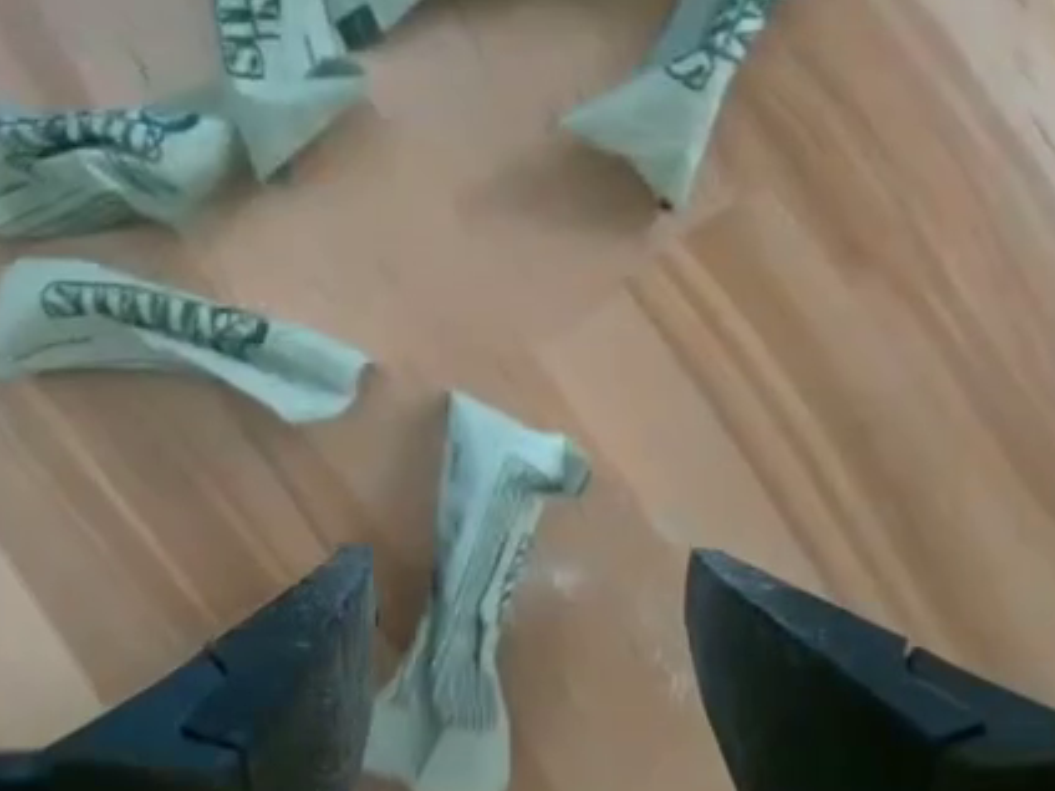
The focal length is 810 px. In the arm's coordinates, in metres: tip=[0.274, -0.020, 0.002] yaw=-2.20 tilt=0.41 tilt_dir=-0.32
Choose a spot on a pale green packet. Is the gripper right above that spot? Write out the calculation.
Pale green packet: at (80, 317)
Spot straight below the gripper: (548, 564)
Offset right in the image ≈ -0.070 m
Offset up in the image ≈ 0.037 m
Image right, in the arm's axes = (cos(yaw), sin(yaw)) = (cos(-2.20), sin(-2.20)) = (-0.589, -0.808)
Image up, in the arm's axes = (-sin(yaw), cos(yaw)) = (0.808, -0.589)
Move = offset right · image right + offset up · image up = -0.070 · (-0.589, -0.808) + 0.037 · (0.808, -0.589) = (0.071, 0.035) m
Target = tip + move = (0.274, -0.020) + (0.071, 0.035) = (0.345, 0.015) m
Distance to move = √(0.071² + 0.035²) = 0.079 m
Lined up (within 0.02 m)? 0.079 ≥ 0.02, so no
